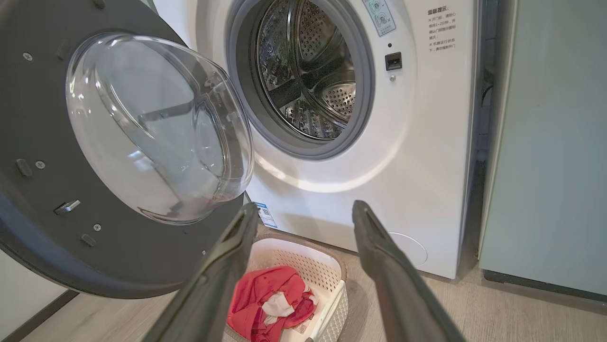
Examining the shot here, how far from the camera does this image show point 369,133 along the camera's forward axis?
418mm

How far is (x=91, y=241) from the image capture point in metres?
0.216

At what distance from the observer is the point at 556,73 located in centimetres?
23.7

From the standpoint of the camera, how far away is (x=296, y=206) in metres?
0.652

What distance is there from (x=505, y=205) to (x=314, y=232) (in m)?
0.454

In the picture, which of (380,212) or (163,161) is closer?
(163,161)

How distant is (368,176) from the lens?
1.505 ft

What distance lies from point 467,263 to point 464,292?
7.8 centimetres

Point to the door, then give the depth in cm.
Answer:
(57, 237), 19.0 cm

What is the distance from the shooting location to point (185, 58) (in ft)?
1.157

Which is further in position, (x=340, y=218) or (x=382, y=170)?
(x=340, y=218)

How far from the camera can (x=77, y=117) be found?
0.231 m

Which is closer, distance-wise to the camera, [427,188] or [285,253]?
[427,188]

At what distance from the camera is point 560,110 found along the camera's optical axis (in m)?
0.252

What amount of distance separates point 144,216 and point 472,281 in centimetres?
63.9

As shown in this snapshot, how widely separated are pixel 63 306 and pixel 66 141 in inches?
41.83

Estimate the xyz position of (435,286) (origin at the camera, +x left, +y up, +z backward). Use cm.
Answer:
(-30.0, -26.3, -51.8)

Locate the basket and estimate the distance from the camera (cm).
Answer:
(327, 265), 51.5 cm

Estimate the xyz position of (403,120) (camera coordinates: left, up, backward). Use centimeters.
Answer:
(-16.0, 7.6, -36.6)
